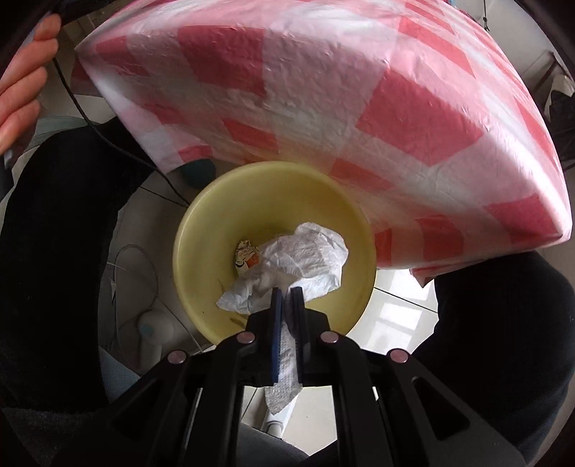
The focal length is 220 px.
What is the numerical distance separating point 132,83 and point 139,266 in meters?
0.422

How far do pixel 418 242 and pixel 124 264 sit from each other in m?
0.576

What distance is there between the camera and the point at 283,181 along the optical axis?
0.236 metres

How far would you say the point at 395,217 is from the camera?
0.202 m

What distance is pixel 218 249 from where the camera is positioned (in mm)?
310

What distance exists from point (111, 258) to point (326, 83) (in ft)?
1.934

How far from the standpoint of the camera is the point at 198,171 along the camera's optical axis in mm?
425

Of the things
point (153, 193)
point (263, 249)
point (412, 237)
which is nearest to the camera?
point (263, 249)

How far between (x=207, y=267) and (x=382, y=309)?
1.270ft

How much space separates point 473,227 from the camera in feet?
0.416

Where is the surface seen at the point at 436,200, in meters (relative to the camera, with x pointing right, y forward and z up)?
(0.107, 0.131, 0.029)

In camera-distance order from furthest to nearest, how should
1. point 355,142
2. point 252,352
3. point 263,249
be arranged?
point 263,249 → point 355,142 → point 252,352

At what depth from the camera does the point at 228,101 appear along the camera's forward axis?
0.403ft

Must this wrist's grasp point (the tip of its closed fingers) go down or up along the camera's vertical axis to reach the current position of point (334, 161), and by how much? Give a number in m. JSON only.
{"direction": "up", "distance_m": 0.098}

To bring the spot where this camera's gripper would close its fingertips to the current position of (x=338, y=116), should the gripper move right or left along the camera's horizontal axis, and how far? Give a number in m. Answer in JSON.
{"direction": "right", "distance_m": 0.025}

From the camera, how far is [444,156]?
85 millimetres

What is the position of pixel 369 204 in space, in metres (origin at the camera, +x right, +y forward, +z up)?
(0.082, 0.208, 0.037)

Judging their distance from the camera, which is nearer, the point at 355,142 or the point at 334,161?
the point at 355,142

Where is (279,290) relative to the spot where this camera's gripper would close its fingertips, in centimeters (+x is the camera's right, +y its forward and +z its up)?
(-0.6, -1.3, 1.0)

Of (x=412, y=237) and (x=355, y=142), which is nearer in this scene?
(x=355, y=142)

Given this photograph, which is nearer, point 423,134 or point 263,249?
point 423,134

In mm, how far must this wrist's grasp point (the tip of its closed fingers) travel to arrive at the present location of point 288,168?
136

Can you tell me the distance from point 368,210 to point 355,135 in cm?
12.2

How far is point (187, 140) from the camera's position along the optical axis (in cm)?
24.3

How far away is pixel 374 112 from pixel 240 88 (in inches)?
2.96

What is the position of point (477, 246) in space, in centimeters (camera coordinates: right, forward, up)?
(16.2, 13.6, -0.4)

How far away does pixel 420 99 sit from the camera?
2.41 inches
